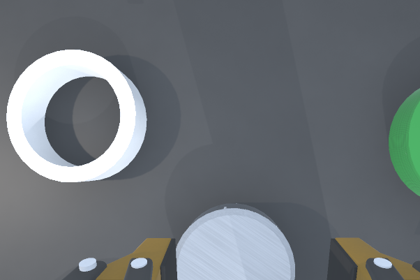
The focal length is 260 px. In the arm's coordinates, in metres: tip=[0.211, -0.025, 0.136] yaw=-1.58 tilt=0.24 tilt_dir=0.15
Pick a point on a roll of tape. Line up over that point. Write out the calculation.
Roll of tape: at (38, 99)
Where the gripper would land: (244, 222)
Gap right in the picture ≈ -0.163 m
Gap up in the picture ≈ 0.092 m
Picture right, in the arm's axes = (cos(yaw), sin(yaw)) = (cos(-1.58), sin(-1.58)) = (-0.009, -1.000)
Picture up, in the arm's axes = (-sin(yaw), cos(yaw)) = (1.000, -0.009)
Move = gap right · picture right + gap up · picture up = -0.163 · (-0.009, -1.000) + 0.092 · (1.000, -0.009) = (0.093, 0.162) m
Goal = tip + move = (0.211, -0.025) + (0.093, 0.162) = (0.304, 0.137) m
Distance to move = √(0.093² + 0.162²) = 0.187 m
Lined up to begin with (within 0.02 m)? 0.187 ≥ 0.02, so no
